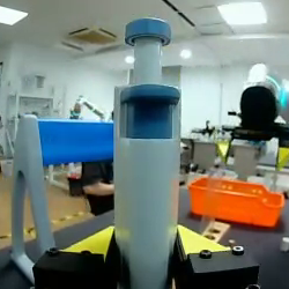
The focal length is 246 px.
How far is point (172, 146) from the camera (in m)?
0.083
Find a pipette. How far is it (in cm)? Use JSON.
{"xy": [146, 230], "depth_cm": 8.0}
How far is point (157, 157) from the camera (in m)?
0.080
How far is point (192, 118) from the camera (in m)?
5.779
